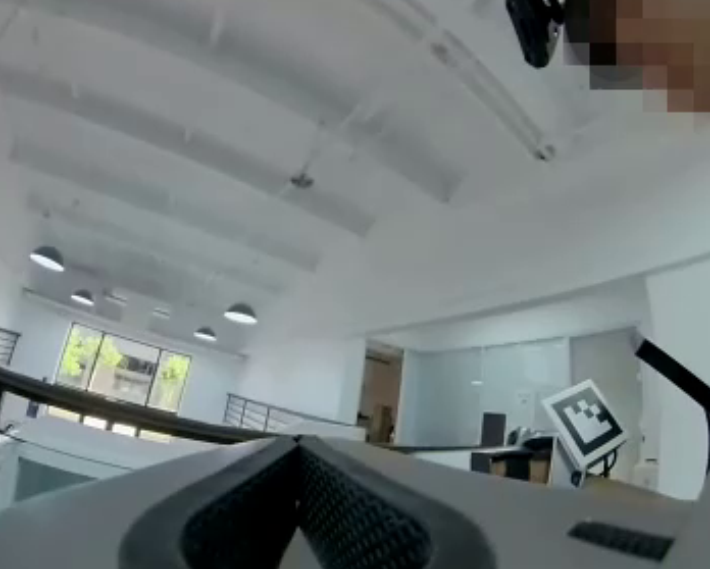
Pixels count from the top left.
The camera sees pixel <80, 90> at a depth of 2.36 m.
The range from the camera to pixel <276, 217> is 4.64 m.
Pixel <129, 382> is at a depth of 5.69 m.
